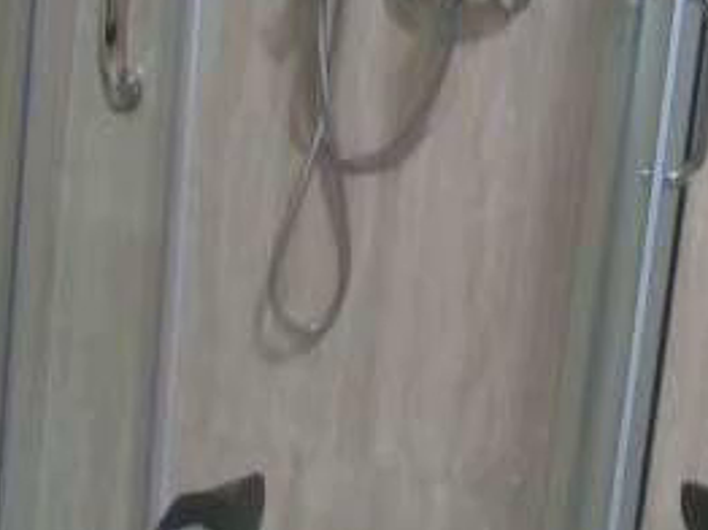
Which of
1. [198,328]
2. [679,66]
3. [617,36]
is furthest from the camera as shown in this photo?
[198,328]

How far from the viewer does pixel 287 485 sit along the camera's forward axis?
4.336 feet

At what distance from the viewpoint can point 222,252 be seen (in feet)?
4.285

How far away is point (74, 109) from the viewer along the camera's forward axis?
51.20 inches

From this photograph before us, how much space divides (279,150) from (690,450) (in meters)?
0.677

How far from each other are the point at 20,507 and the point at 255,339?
743 mm

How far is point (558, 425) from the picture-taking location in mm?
1263

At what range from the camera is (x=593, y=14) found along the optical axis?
1.214 m

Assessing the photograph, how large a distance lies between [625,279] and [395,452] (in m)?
0.513

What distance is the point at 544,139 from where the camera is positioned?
1.236 metres

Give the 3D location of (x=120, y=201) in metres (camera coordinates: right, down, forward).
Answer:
(-0.333, -0.072, 1.311)

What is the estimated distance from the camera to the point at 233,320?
131.4cm

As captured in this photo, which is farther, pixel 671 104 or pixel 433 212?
pixel 433 212

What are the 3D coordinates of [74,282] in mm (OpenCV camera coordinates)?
(-402, 16, 1331)

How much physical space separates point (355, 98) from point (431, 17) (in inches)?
5.47

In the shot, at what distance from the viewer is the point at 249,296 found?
1308mm

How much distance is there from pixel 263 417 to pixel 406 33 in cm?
46.9

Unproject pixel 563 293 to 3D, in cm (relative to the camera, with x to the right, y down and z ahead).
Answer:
(30.6, 2.8, 125.1)

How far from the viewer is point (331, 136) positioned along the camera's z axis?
4.181 feet

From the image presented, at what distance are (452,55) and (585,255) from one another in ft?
0.939

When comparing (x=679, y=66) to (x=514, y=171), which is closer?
(x=679, y=66)

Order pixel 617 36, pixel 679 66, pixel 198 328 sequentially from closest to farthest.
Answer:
1. pixel 679 66
2. pixel 617 36
3. pixel 198 328
